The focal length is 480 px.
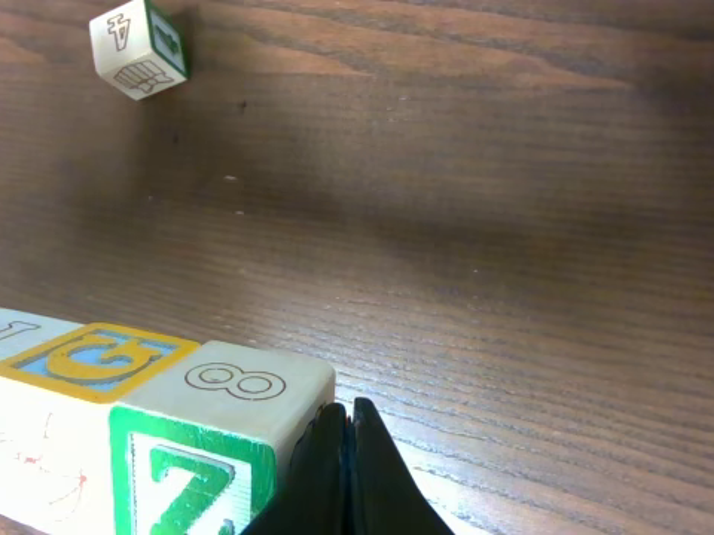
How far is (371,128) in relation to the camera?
0.684 feet

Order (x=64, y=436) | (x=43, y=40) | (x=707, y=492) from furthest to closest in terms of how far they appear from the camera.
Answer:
(x=43, y=40), (x=707, y=492), (x=64, y=436)

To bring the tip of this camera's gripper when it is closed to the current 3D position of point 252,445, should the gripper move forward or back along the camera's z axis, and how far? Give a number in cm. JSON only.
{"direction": "back", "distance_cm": 2.0}

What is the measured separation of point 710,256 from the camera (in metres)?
0.175

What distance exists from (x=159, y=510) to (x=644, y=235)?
0.179 metres

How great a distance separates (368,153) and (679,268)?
0.409 ft

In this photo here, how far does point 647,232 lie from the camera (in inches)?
7.09

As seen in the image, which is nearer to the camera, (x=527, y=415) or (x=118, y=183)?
(x=527, y=415)

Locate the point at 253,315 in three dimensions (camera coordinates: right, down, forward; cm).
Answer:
(-4.6, 2.1, 21.1)

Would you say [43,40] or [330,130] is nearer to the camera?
[330,130]

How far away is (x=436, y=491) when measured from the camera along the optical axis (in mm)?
186

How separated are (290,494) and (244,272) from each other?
162mm

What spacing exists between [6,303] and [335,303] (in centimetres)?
17.9

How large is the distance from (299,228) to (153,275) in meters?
0.075

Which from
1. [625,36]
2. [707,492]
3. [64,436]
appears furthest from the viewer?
[625,36]

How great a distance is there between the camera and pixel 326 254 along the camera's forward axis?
0.206m

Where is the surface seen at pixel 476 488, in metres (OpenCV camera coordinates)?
(0.045, 0.083, 0.183)

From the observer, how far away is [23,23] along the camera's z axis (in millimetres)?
263

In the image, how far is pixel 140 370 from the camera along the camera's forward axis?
9.3cm

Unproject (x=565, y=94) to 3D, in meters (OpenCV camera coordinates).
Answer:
(0.082, -0.068, 0.192)

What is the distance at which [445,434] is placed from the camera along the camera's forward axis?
18.7 cm

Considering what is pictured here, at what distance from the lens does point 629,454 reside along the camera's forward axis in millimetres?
173

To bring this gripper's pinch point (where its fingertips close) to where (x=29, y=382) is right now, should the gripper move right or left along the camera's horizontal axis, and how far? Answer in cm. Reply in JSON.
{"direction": "left", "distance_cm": 5.6}

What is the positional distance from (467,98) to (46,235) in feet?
0.712

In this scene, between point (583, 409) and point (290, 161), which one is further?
point (290, 161)

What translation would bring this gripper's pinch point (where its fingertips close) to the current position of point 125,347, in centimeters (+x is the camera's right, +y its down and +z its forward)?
(-4.7, -1.7, 0.9)

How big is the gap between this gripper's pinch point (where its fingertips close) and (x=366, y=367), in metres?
0.103
